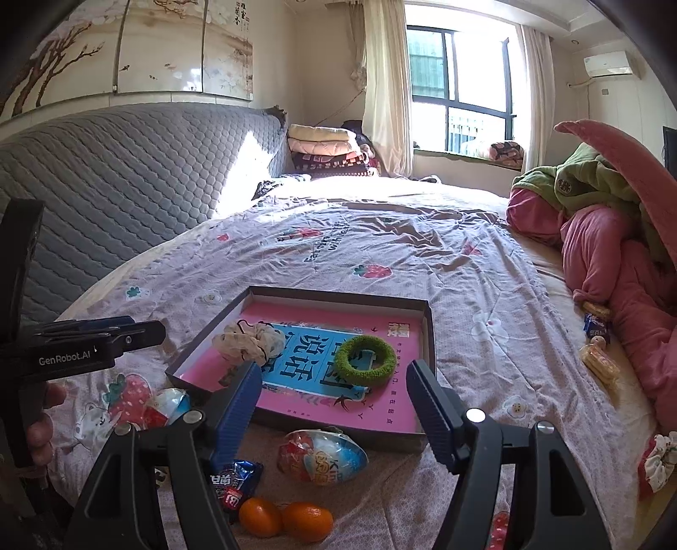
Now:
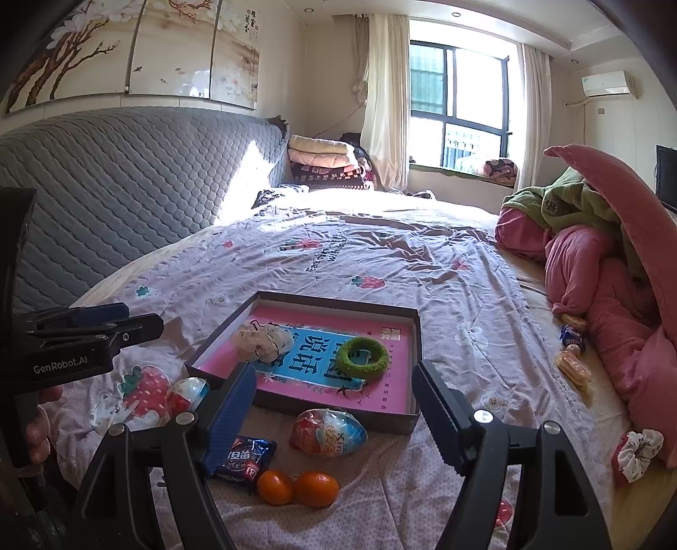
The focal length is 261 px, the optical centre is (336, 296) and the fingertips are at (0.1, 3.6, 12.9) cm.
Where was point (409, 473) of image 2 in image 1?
[418, 502]
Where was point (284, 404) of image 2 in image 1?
[271, 418]
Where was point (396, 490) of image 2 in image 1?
[402, 522]
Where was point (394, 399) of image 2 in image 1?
[402, 411]
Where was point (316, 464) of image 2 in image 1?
[308, 491]
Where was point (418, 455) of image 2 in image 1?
[429, 480]
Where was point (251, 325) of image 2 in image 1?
[237, 326]
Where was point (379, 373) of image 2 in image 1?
[384, 379]
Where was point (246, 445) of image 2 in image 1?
[227, 468]
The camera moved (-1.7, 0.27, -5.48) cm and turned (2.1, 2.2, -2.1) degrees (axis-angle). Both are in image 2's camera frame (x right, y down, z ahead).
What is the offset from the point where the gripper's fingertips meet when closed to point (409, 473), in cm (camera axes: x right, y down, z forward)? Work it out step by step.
In image 1: (418, 502)
Lens distortion: too large to triangulate
Depth by eye ≈ 21.1 cm
Right of the camera ≈ 7.4 cm
Down from the camera ≈ 17.9 cm
From the fingertips = (right, down, depth) - fingertips = (7.4, 17.9, 21.1) - (0.1, 3.6, 12.9) = (7.3, 14.3, 8.2) cm
Would closing now pinch that exact spot? no
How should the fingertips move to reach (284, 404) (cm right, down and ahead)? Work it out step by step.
In image 1: (271, 418)
Lens distortion: too large to triangulate
Depth by eye ≈ 27.4 cm
Right of the camera ≈ -5.9 cm
Down from the camera ≈ 12.3 cm
From the fingertips = (right, down, depth) - fingertips = (-5.9, 12.3, 27.4) - (0.1, 3.6, 12.9) = (-6.0, 8.7, 14.5) cm
Would closing now pinch that exact spot? no
